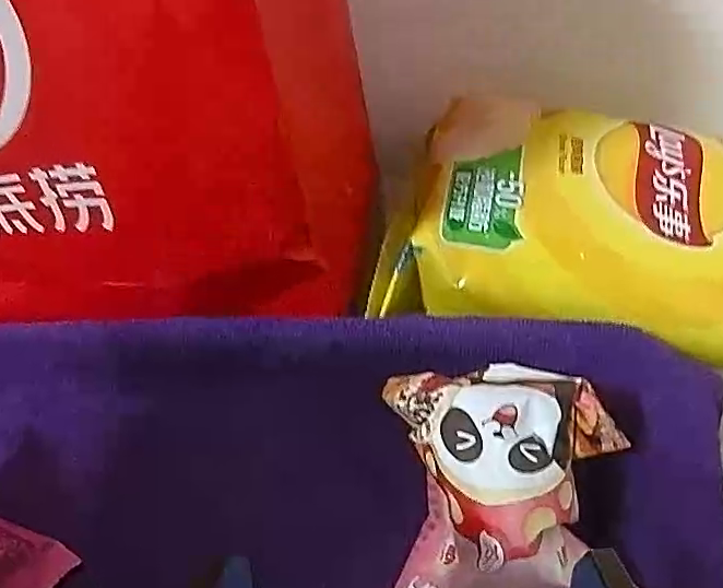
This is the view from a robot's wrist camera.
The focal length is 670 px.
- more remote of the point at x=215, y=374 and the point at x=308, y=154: The point at x=215, y=374.
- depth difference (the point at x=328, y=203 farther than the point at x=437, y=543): 48 mm.
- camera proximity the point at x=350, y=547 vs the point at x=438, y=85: The point at x=350, y=547.
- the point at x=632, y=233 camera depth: 227 mm.
